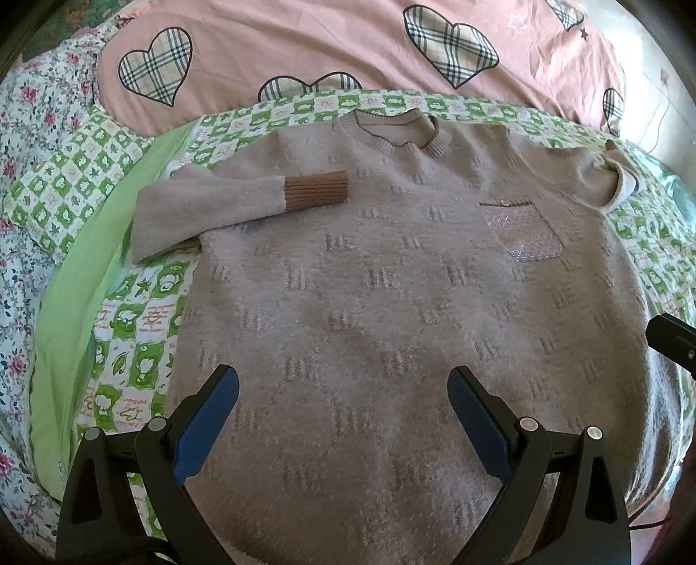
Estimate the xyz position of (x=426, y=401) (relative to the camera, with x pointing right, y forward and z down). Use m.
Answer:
(0.053, 0.154, 0.070)

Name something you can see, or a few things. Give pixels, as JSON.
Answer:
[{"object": "floral cover", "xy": [17, 144]}]

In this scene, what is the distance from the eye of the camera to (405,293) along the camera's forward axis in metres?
0.204

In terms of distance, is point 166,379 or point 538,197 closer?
point 166,379

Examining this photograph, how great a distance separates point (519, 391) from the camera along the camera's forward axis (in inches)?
5.69

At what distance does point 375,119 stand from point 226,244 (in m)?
0.297

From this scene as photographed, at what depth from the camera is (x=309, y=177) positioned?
25.6 centimetres

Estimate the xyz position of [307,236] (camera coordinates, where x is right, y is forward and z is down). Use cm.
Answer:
(-3.1, 23.7, -5.0)

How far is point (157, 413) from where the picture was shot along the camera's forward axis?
16.1cm

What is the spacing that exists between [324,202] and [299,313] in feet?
0.405

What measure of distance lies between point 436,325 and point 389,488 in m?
0.116

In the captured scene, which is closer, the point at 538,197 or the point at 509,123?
the point at 538,197

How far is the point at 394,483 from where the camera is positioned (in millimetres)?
124

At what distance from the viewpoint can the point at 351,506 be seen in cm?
11.7

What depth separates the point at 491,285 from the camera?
0.663 ft

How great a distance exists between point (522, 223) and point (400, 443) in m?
0.253

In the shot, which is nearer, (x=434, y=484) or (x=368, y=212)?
(x=434, y=484)

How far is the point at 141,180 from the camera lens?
366mm
